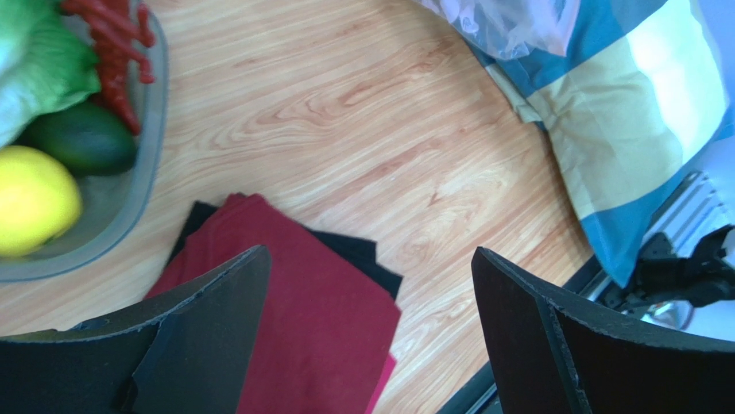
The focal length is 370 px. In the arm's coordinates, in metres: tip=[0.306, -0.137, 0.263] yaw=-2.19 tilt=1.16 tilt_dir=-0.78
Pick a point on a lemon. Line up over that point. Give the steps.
Lemon: at (30, 202)
Where the gripper would land: (288, 286)
Offset right in the picture ≈ -0.188 m
Offset up in the picture ≈ 0.049 m
Picture right, in the arm's axes = (cos(yaw), sin(yaw)) = (cos(-2.19), sin(-2.19)) = (-0.580, -0.814)
Picture up, in the arm's axes = (-sin(yaw), cos(yaw)) = (0.814, -0.580)
Move = offset right × picture right + offset up × picture up = -0.188 × (-0.580, -0.814) + 0.049 × (0.814, -0.580) = (0.149, 0.125) m
Target = tip + move = (0.306, -0.137) + (0.149, 0.125) = (0.455, -0.012) m
Distance to move = √(0.149² + 0.125²) = 0.194 m
Lined up already (within 0.02 m)? 0.194 ≥ 0.02, so no
